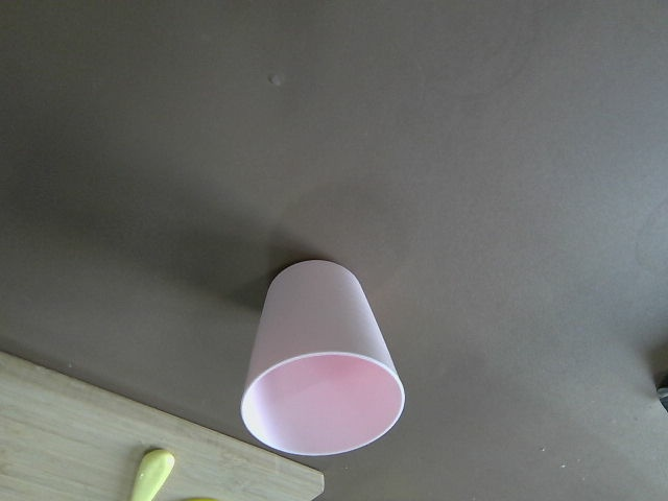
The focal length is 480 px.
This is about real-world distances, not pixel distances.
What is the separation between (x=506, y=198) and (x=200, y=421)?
0.262 meters

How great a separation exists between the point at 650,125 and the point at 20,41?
0.302 metres

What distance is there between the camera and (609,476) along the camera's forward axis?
1.494 ft

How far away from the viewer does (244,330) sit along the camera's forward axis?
30.6 cm

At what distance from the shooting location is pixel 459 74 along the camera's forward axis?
8.95 inches

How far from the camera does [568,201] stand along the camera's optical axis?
273mm

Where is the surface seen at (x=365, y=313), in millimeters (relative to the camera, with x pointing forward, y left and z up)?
(246, -16, -33)

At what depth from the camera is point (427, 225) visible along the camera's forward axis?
274 mm

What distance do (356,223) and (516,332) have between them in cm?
14.6

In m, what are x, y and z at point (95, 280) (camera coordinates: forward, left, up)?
(0.275, 0.136, -0.018)

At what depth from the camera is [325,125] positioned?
0.235m

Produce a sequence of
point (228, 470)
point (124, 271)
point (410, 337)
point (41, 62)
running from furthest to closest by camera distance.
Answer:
point (228, 470), point (410, 337), point (124, 271), point (41, 62)

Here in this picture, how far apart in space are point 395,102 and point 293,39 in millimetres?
56

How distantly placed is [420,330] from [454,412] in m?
0.099

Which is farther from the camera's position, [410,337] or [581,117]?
[410,337]

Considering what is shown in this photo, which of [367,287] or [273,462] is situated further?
[273,462]

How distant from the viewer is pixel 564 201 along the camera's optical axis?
0.273 m

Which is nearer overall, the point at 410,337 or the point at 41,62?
the point at 41,62

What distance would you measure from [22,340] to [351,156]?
0.757 ft

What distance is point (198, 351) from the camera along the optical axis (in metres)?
0.314

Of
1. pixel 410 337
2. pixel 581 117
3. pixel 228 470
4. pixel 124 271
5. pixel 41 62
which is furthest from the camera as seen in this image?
pixel 228 470

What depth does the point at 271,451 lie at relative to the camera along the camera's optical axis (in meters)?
0.384

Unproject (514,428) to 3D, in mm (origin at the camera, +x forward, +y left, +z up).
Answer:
(395, -146, -147)
